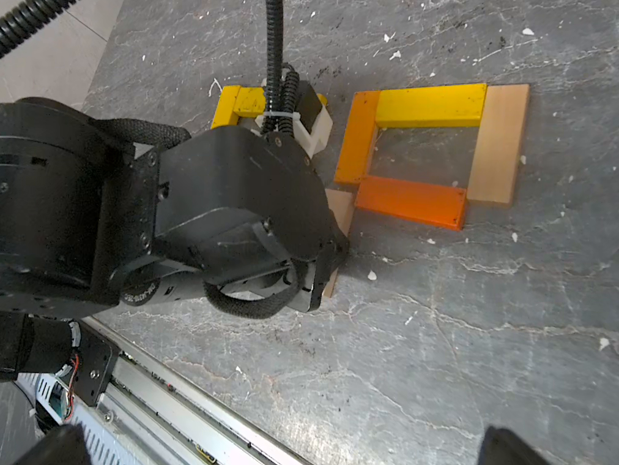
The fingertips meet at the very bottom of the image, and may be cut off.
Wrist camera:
Query: How far forward, along the gripper's axis, is the yellow block at x=446, y=106 from the tips of the jaws? A rough figure will do.
Result: 282 mm.
Query: Relative to where the hand is now, is the yellow block at x=446, y=106 left or right?
Result: Right.
Query: Along the tool's up/down axis, how far is the yellow block at x=446, y=106 from the gripper's pointing line? A rough figure will do.
Result: Up: 7 mm.
